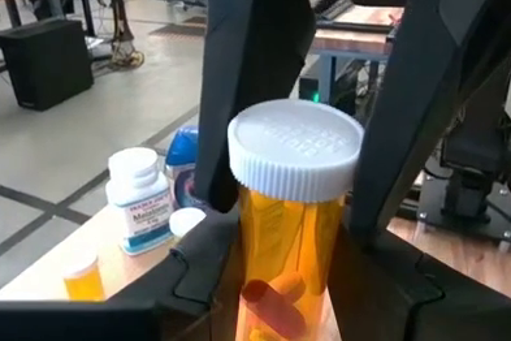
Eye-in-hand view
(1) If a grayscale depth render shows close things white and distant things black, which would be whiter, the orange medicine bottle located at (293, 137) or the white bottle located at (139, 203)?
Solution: The orange medicine bottle
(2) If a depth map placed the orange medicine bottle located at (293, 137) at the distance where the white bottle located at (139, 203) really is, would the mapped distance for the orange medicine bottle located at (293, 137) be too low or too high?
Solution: Too high
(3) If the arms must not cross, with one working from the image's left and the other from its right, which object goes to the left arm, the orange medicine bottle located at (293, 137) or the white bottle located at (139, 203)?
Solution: The white bottle
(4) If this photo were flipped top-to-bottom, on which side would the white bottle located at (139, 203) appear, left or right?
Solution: Left
